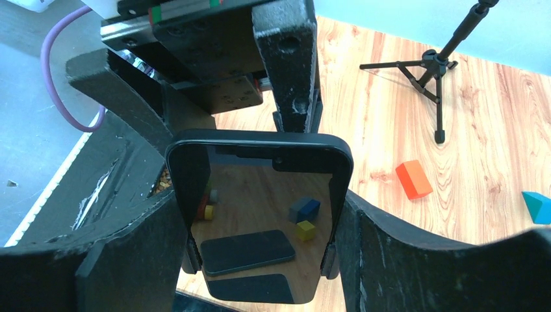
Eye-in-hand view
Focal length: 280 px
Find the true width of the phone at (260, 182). Around 7 cm.
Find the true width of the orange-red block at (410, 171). Around 3 cm.
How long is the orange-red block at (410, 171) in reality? Around 5 cm.
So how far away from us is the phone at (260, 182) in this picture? Around 11 cm.
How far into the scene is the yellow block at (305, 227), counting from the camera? Around 12 cm.
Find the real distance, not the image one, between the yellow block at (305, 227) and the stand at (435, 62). Around 43 cm.
